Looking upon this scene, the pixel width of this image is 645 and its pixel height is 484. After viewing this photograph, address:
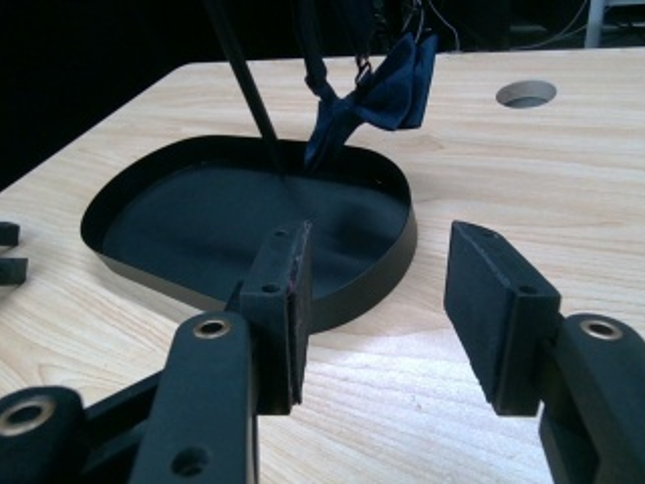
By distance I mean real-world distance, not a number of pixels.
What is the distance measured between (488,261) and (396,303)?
0.177 metres

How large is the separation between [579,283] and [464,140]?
0.535 feet

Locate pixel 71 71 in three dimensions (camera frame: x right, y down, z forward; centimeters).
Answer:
(-54.2, -36.9, 96.9)

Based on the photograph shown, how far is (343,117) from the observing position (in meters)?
0.258

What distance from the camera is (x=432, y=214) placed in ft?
0.986

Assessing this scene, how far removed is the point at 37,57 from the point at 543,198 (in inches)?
39.58

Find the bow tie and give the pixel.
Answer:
(381,91)

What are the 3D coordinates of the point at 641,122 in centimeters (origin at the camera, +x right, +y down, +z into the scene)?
(23.3, -8.8, 30.6)

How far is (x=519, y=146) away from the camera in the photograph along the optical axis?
12.87 inches

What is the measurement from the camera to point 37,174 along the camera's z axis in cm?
56.0

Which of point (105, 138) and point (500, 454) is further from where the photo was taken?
point (105, 138)

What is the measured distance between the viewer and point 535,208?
27.7 cm

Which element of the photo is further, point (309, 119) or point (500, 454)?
point (309, 119)

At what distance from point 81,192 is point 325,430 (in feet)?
1.325

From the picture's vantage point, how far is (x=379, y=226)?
30.5 centimetres

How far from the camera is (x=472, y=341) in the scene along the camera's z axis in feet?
0.296

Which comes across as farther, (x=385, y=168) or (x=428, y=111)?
(x=428, y=111)

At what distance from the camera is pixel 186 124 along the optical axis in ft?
1.763

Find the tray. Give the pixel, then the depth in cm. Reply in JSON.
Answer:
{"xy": [198, 212], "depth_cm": 38.4}
